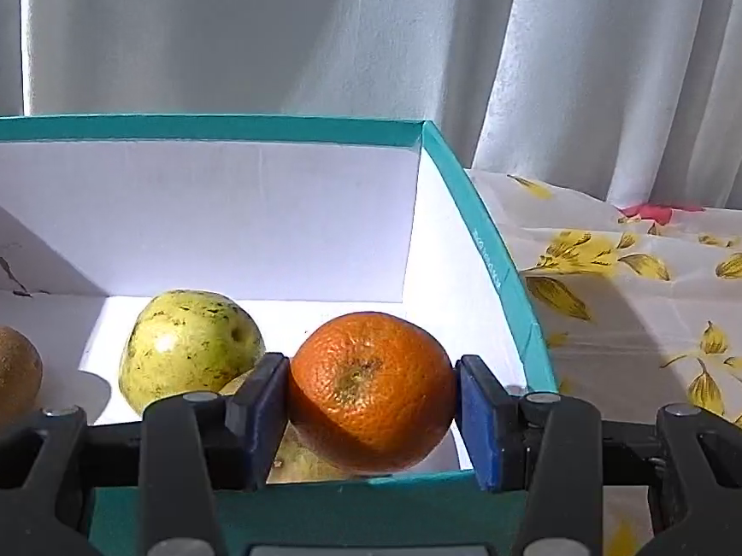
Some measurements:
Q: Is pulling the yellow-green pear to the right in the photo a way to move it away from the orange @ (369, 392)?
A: No
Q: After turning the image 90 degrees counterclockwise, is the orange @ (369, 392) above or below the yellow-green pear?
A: Above
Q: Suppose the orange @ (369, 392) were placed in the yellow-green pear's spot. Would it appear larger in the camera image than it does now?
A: No
